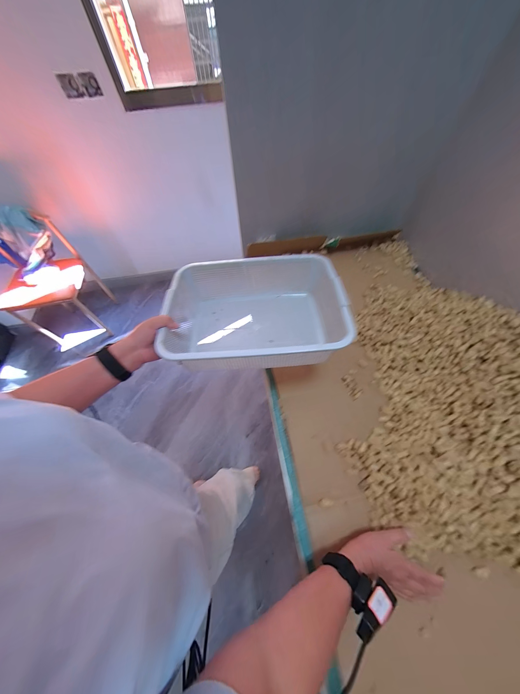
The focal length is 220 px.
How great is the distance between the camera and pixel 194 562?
204 millimetres

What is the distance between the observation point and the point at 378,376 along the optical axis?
55.9 centimetres

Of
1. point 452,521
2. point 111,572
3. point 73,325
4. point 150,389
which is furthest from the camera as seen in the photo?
point 73,325

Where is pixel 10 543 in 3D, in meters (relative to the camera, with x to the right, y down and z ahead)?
(-0.153, 0.120, 0.134)

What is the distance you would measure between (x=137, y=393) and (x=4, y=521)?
1.349 metres

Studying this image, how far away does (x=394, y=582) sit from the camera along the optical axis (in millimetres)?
351

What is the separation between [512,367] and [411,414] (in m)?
0.220

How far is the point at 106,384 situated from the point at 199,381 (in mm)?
1013

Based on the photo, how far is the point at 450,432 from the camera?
18.59 inches

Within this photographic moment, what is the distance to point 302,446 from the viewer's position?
0.491 meters

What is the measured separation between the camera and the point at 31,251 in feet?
3.907

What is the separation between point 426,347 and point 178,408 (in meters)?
1.232

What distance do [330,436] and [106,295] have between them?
195.6cm

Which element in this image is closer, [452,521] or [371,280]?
[452,521]

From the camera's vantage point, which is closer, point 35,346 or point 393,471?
point 393,471

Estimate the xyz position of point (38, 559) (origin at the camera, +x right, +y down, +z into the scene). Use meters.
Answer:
(-0.137, 0.131, 0.135)

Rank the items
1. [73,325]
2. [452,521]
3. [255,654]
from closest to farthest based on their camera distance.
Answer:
[255,654]
[452,521]
[73,325]

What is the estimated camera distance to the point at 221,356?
363 mm

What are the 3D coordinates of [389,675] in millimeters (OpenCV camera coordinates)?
(239, 606, 403)

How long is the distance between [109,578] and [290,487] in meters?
0.387

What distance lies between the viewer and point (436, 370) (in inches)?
20.94

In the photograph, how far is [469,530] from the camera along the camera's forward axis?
1.279 ft

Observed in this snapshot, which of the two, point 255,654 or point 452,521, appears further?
point 452,521
